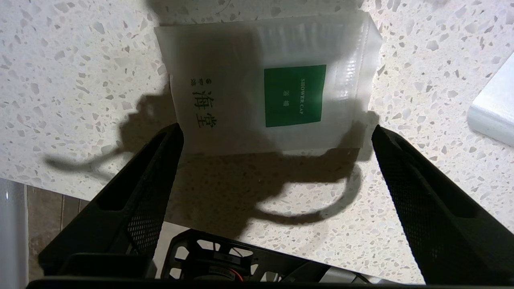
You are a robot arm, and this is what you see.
Question: Test: the green label at (293, 83) width greater than 6.6 centimeters?
Answer: No.

